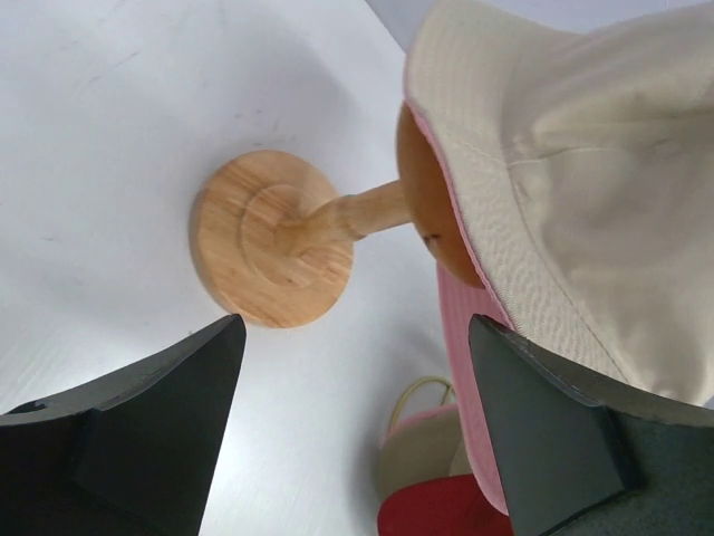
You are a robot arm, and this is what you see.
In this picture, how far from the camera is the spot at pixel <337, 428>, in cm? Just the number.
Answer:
41.5
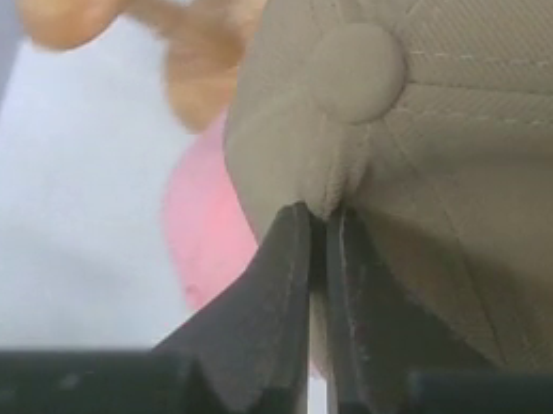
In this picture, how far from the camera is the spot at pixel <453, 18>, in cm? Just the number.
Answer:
13.3
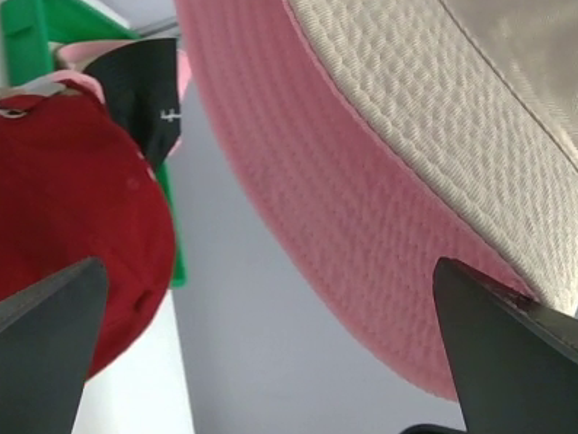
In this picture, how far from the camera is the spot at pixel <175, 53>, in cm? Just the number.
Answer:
77.1
